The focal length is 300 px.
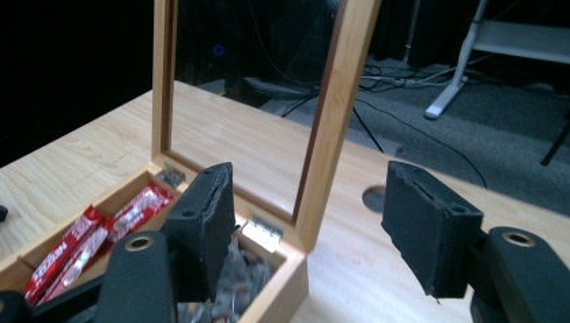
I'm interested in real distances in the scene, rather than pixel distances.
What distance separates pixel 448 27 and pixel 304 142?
196.1 centimetres

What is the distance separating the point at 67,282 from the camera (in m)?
0.263

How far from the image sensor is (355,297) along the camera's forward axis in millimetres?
292

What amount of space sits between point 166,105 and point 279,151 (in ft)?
0.496

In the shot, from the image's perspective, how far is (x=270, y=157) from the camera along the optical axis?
0.883 feet

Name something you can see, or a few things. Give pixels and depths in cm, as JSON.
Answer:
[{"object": "box", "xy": [283, 300], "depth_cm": 24.5}]

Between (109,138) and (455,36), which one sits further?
(455,36)

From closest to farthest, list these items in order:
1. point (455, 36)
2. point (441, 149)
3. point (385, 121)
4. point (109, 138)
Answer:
point (109, 138), point (441, 149), point (385, 121), point (455, 36)

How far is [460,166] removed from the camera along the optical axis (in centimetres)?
128.4

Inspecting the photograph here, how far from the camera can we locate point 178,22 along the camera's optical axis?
0.965ft

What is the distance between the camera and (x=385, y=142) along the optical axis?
1443mm

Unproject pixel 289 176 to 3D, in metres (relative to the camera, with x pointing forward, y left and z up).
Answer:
(0.259, -0.004, -0.013)

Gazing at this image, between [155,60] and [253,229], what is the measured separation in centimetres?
20.6

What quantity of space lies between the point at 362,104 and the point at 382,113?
14.2 cm

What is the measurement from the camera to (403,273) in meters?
0.306

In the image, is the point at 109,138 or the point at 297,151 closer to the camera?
the point at 297,151

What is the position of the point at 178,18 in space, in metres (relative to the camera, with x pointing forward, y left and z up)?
(0.293, 0.105, 0.142)

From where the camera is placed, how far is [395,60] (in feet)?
6.785
